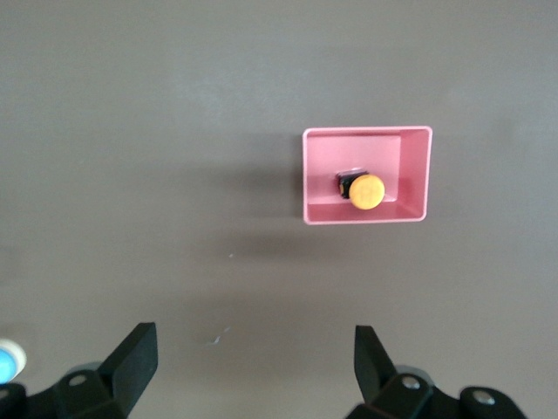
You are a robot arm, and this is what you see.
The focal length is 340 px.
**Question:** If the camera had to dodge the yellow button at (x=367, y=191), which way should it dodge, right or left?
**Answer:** left

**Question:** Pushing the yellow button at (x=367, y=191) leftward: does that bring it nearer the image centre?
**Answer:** yes

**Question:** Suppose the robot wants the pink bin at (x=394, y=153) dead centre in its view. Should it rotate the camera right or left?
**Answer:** right

